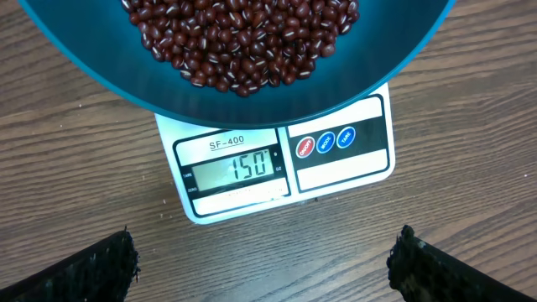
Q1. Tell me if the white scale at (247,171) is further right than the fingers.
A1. no

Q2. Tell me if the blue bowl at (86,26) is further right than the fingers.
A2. no

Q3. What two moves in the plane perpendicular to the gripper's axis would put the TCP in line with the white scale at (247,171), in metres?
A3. left by 0.015 m and down by 0.021 m

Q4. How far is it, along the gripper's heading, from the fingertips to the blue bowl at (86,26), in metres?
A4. 0.049 m

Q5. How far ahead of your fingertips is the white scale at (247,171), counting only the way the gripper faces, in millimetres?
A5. 89 mm

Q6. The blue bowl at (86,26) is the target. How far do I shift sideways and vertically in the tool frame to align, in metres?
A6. left by 0.073 m and up by 0.070 m

